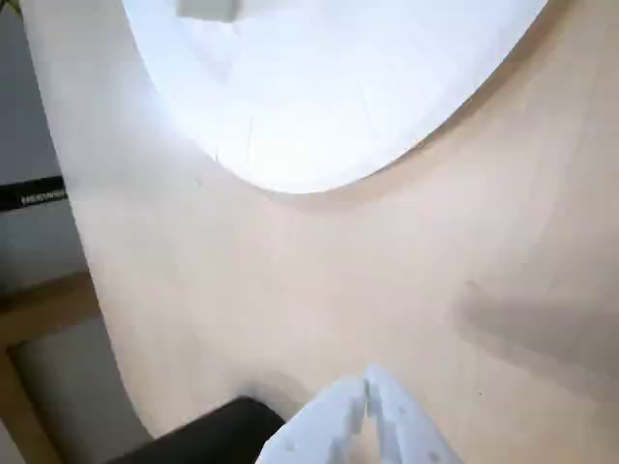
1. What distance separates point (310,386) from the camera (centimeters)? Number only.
22.6
